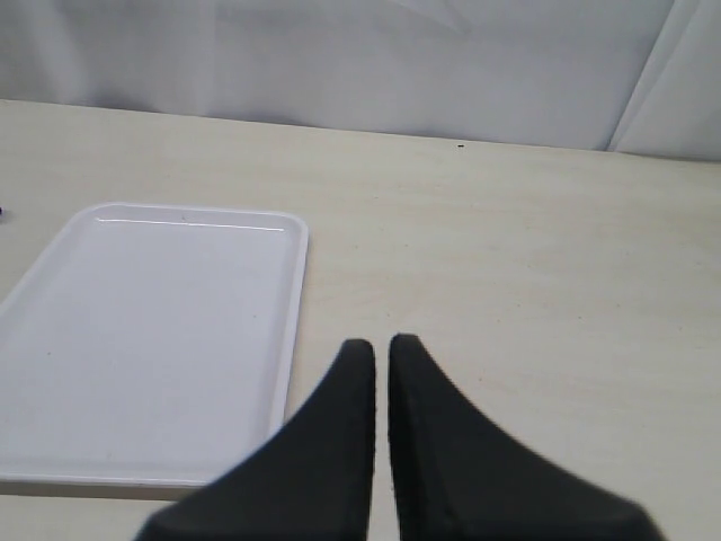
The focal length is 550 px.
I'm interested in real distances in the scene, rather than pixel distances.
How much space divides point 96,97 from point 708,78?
69.8cm

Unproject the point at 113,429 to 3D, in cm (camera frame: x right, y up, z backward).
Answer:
(-13.9, -10.2, -31.7)

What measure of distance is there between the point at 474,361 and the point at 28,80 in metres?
0.64

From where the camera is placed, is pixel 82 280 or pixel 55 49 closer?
pixel 82 280

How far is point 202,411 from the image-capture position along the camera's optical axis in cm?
33.0

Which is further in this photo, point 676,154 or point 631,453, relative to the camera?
point 676,154

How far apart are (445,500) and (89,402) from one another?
32.7cm

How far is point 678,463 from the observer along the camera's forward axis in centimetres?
32.1

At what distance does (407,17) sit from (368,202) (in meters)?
0.21

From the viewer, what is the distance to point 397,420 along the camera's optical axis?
10.0 centimetres

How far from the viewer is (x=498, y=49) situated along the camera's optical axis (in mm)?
600

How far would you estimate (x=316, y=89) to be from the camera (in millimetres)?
651

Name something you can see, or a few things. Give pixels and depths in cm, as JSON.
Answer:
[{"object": "tray", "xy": [147, 327], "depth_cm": 38.3}]

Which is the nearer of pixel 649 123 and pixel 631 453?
pixel 631 453

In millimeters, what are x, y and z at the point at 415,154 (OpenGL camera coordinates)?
(64, 108, -638)

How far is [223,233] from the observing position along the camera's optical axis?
1.577 ft

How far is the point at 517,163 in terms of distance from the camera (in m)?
0.64

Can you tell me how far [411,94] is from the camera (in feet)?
2.11
